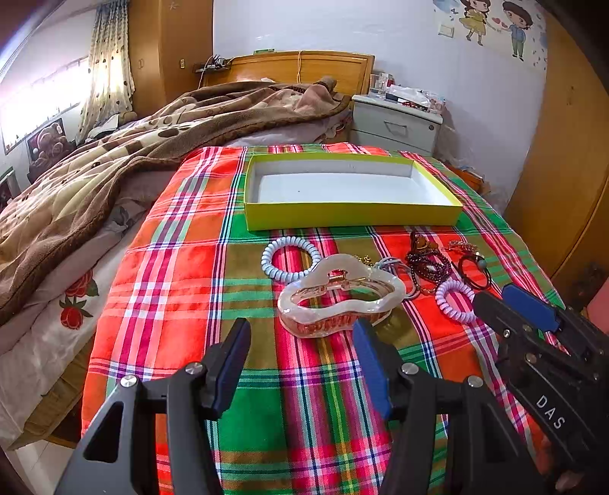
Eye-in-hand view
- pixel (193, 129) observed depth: 0.505 meters
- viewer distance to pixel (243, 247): 0.226 meters
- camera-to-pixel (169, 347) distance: 0.148 meters
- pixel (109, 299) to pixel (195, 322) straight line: 0.107 meters
